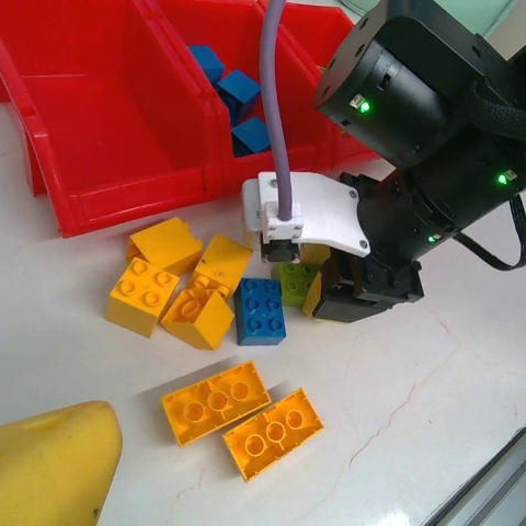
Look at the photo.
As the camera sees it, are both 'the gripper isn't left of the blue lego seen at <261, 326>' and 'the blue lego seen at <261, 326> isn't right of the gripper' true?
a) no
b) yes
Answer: b) yes
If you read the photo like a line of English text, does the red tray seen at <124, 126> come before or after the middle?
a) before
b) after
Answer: a) before
